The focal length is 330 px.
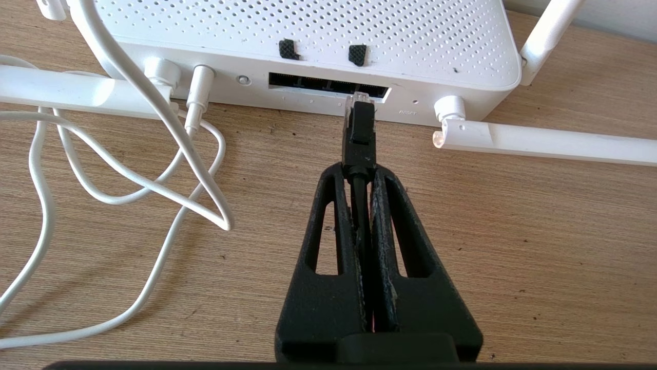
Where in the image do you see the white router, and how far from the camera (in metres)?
(308, 31), 0.145 metres

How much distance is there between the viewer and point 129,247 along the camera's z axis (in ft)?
0.43

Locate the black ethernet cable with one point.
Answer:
[360,128]

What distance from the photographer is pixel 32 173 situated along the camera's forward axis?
0.13m

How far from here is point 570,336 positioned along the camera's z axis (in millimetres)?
145

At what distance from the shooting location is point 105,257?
0.13 meters

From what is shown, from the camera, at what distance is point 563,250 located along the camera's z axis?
0.16 metres

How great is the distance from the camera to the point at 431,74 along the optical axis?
147 mm

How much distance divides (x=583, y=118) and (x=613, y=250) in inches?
3.29

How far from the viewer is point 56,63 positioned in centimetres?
15.6

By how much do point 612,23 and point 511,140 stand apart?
0.602 ft

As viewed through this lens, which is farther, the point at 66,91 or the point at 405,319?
the point at 66,91

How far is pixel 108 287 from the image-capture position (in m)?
0.12

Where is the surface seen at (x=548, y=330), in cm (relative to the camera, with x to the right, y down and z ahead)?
(9.6, 6.2, 14.5)

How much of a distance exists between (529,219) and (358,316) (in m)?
0.14

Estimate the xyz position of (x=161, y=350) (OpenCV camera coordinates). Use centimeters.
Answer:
(-6.0, 5.8, 11.8)

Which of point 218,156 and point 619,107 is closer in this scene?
point 218,156
